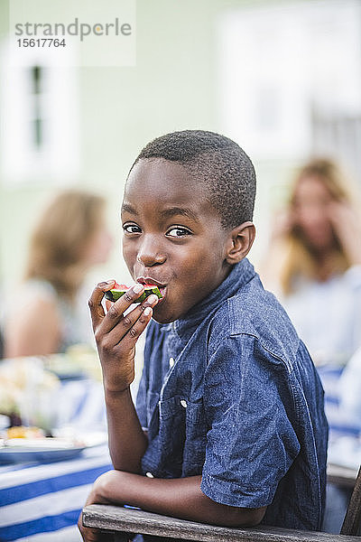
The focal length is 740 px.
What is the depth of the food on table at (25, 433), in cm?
227.4
